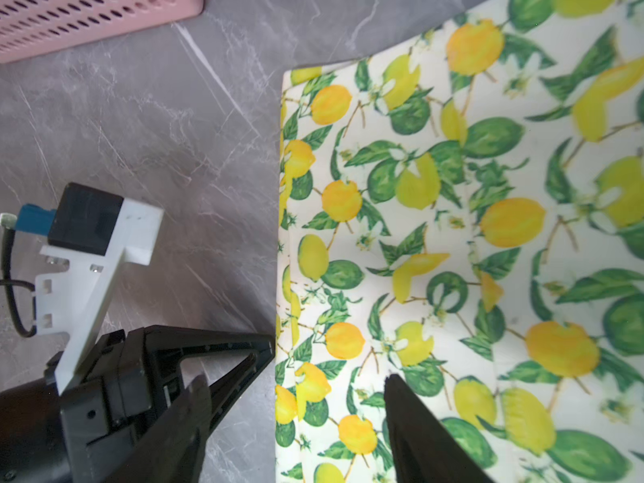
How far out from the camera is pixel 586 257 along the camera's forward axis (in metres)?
0.133

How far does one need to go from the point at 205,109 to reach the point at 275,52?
6.9 centimetres

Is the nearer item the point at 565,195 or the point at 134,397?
the point at 134,397

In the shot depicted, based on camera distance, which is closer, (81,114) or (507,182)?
(507,182)

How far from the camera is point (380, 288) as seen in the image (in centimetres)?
16.1

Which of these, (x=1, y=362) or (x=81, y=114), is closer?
(x=81, y=114)

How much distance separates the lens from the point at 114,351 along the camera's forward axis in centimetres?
12.9

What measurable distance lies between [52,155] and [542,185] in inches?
16.63

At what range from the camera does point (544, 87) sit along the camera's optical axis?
13.1cm

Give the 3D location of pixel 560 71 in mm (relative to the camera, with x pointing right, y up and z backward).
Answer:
(104, 71, -129)

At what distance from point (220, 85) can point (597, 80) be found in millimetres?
219

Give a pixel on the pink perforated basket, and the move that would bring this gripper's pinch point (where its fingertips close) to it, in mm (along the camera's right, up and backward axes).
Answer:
(57, 25), offset (-233, 235, -127)

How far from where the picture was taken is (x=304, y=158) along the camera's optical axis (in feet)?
0.562

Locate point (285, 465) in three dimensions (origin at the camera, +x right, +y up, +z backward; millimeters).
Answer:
(-26, -142, -186)

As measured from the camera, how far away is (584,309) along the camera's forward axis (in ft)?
0.437

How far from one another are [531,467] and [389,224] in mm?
125

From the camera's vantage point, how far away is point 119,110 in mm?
238

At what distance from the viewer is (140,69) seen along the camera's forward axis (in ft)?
0.756
